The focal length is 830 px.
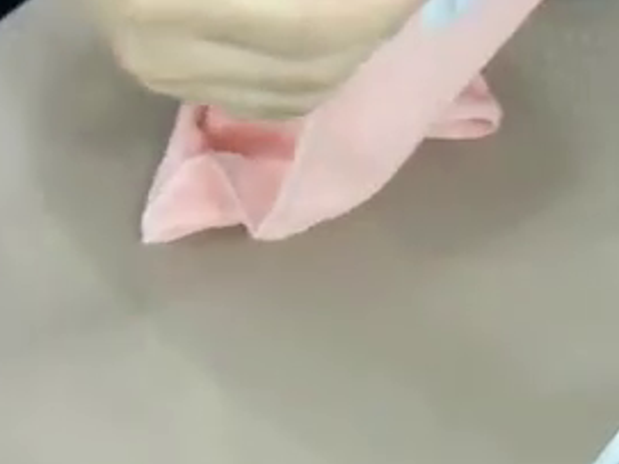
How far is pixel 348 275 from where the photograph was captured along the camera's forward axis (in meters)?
0.623

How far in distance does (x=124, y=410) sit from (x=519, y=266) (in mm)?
323

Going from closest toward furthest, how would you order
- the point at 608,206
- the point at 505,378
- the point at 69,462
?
the point at 69,462 < the point at 505,378 < the point at 608,206

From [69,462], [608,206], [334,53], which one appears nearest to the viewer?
[334,53]

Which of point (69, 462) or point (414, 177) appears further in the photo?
point (414, 177)

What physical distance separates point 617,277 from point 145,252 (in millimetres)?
379

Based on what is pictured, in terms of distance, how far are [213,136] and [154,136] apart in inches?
1.91

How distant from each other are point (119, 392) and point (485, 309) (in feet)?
0.924

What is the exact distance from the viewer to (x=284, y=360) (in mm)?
596

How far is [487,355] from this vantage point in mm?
615

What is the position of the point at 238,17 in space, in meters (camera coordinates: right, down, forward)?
(-0.023, -0.068, 0.256)

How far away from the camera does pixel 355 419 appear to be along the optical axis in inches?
23.12

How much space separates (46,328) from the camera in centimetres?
58.3

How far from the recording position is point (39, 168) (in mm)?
622

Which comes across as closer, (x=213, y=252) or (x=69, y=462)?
(x=69, y=462)

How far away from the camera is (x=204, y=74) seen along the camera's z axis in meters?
0.278

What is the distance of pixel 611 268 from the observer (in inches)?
25.62

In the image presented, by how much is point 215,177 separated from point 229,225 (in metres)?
0.038

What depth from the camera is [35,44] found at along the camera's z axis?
2.156 ft

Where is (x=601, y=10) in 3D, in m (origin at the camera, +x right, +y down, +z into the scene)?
(0.276, -0.216, 0.741)

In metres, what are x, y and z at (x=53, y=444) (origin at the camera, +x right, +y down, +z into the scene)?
(-0.183, 0.148, 0.556)

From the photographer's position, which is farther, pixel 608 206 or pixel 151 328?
pixel 608 206

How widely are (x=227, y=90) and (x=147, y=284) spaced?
333mm
